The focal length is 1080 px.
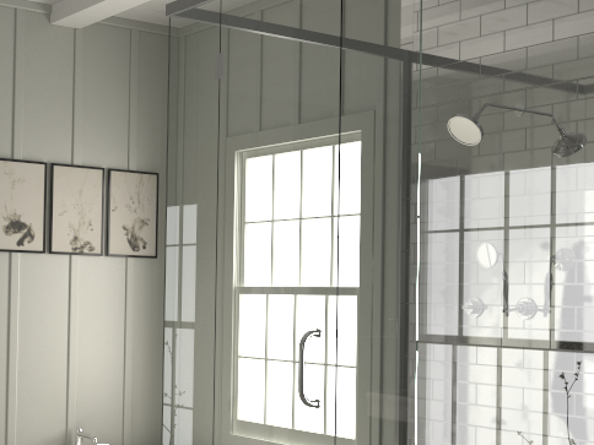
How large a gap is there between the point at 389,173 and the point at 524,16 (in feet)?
2.10

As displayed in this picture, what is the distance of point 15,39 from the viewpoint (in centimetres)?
531

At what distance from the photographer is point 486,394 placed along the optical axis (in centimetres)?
308

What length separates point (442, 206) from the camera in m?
2.99

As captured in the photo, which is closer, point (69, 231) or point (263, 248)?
point (263, 248)

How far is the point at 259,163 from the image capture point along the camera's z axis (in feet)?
11.3

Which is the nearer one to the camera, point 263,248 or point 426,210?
point 426,210

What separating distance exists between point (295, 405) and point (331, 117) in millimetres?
862

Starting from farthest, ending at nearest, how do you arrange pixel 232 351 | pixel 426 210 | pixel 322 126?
pixel 232 351, pixel 322 126, pixel 426 210

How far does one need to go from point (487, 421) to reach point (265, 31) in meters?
1.37

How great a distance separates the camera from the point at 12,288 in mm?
5228

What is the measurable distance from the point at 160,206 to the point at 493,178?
2990 mm

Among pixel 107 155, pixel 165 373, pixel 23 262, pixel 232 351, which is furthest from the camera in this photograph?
pixel 107 155

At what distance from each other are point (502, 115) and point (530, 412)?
85cm

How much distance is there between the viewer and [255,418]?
3.40 m

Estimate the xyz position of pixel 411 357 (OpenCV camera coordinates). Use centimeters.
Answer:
(30, 36, 292)

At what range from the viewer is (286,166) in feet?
11.0

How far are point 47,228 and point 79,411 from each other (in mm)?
955

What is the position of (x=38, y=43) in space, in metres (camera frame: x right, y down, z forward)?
(-1.30, -0.91, 5.40)

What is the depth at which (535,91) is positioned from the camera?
327 cm

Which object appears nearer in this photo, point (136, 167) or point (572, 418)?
point (572, 418)

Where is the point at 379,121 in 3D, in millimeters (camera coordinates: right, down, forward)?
(224, -276, 3065)

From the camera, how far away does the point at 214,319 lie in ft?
11.8
